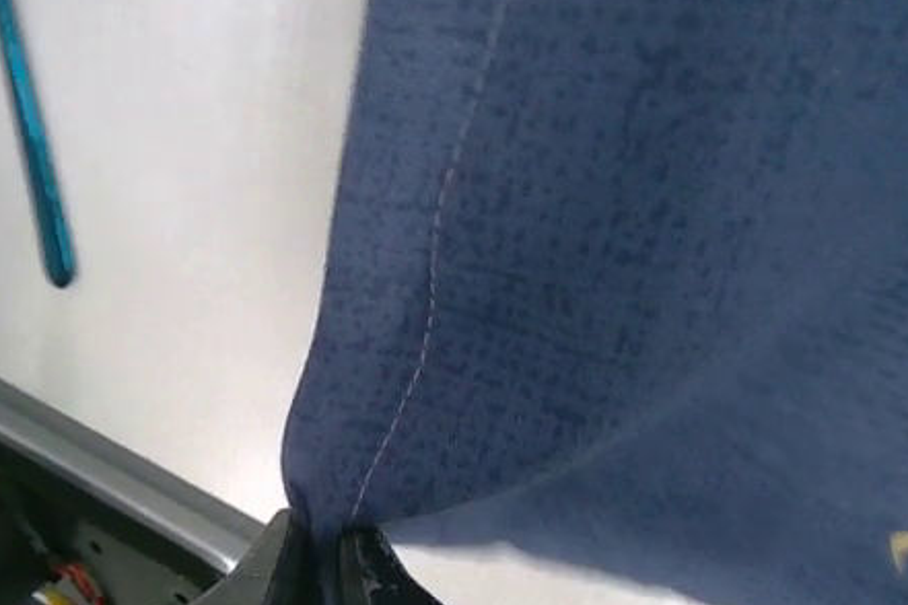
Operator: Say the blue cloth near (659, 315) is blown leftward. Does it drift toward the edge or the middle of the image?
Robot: the middle
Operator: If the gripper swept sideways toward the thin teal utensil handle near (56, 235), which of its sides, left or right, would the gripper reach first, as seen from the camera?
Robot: right
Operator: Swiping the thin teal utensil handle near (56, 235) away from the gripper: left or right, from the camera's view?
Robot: left
